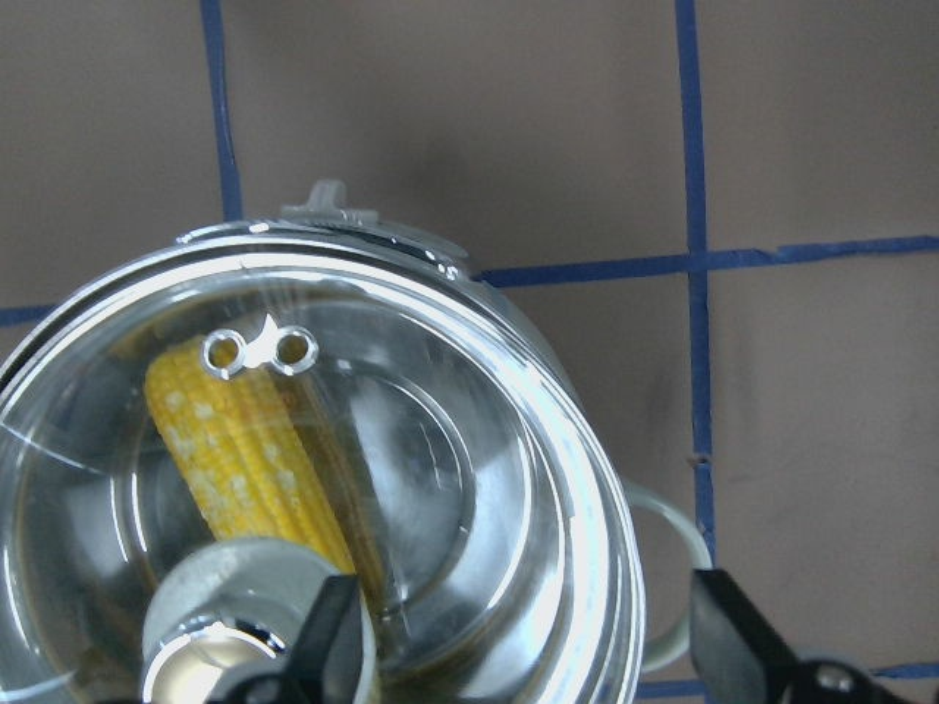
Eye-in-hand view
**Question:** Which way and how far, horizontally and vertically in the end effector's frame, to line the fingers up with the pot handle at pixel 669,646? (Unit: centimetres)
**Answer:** 6.1 cm to the right, 6.2 cm down.

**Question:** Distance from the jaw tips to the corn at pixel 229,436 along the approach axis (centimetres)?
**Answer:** 11.3 cm.

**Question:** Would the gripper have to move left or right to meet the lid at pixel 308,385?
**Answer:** Left.

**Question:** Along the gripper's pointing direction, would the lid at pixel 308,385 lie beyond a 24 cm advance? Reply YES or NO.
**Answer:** NO.

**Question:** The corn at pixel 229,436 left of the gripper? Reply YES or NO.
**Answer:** YES.

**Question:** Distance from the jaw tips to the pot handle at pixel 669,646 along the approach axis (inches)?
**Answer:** 3.4 in.

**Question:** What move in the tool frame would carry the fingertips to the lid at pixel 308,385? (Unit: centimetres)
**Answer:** 8.7 cm to the left, 2.6 cm up, 15.4 cm forward.

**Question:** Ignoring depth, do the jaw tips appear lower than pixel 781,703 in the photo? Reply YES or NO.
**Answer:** NO.

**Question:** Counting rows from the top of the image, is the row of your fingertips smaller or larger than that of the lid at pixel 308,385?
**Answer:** Larger.

